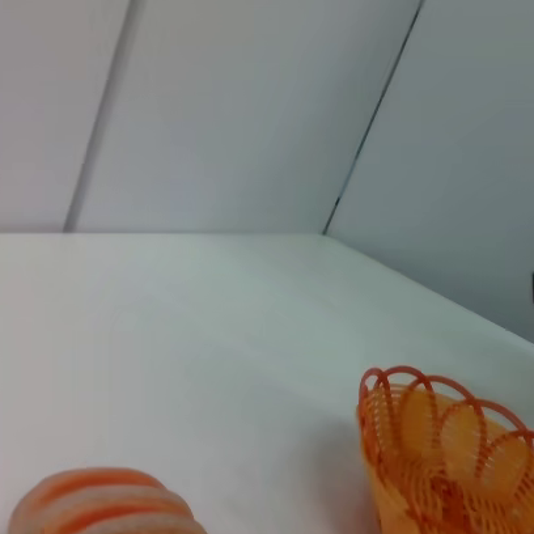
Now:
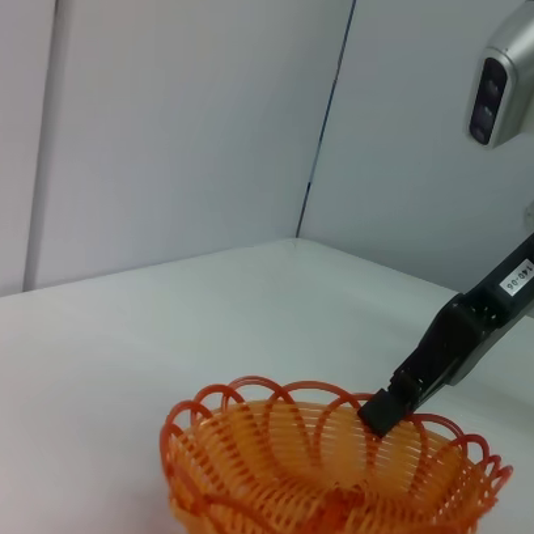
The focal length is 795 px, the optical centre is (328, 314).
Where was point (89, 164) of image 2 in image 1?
[148, 122]
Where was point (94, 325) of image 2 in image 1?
[129, 274]
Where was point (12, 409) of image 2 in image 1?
[48, 329]
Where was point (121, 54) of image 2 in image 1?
[196, 23]
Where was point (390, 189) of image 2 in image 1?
[425, 202]
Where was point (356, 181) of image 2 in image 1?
[393, 190]
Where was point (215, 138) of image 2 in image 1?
[268, 122]
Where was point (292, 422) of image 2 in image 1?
moved
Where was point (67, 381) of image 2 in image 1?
[100, 316]
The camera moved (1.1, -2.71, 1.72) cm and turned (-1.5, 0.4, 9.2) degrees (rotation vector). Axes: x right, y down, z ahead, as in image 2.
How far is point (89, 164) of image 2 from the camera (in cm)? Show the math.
Match in image 1: (148, 122)
Lens distortion: small
Corrected for the turn = (148, 122) rotated by (1.5, -0.4, -9.2) degrees = (111, 132)
Shift in y = 132 - 164 = -32 px
Pixels from centre = 132 - 314 = -182 px
Depth = (focal length * move down - pixels from centre * move ahead) / shift = (795 * (-2.71) - (-182) * 1.72) / (-32) = (-2154.45 - (-313.04)) / (-32) = -1841.41 / (-32) = 57.5 cm
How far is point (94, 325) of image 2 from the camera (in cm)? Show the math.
Match in image 1: (129, 274)
Lens distortion: small
Corrected for the turn = (129, 274) rotated by (1.5, -0.4, -9.2) degrees = (117, 286)
Shift in y = 286 - 325 = -39 px
Pixels from centre = 286 - 314 = -28 px
Depth = (focal length * move down - pixels from centre * move ahead) / shift = (795 * (-2.71) - (-28) * 1.72) / (-39) = (-2154.45 - (-48.16)) / (-39) = -2106.29 / (-39) = 54.0 cm
